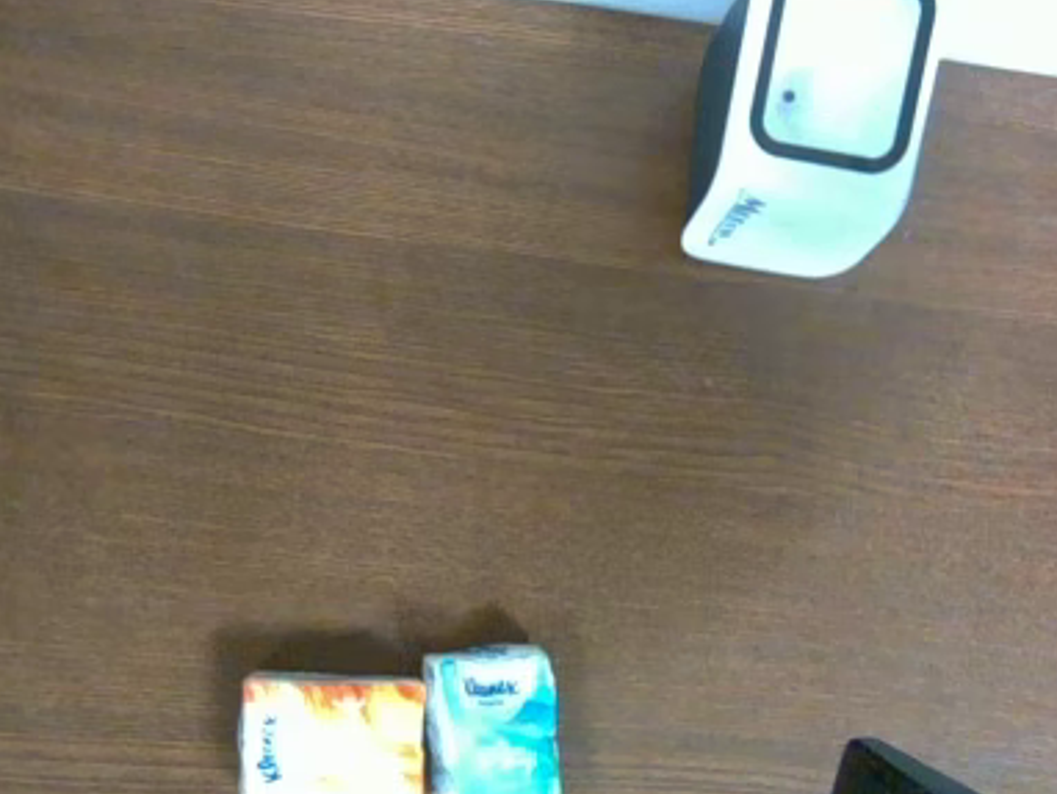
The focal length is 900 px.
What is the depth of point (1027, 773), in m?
0.417
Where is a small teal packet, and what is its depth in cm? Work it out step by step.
Position in the image: (493, 693)
Endpoints: (433, 745), (555, 737)
Apparent size = sqrt((555 - 433)**2 + (745 - 737)**2) = 122 px
Physical size ~ 5.0 cm
Depth = focal length * physical size / apparent size = 900 * 5.0 / 122 = 36.9 cm
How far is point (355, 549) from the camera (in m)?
0.409
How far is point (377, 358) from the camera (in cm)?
42.9
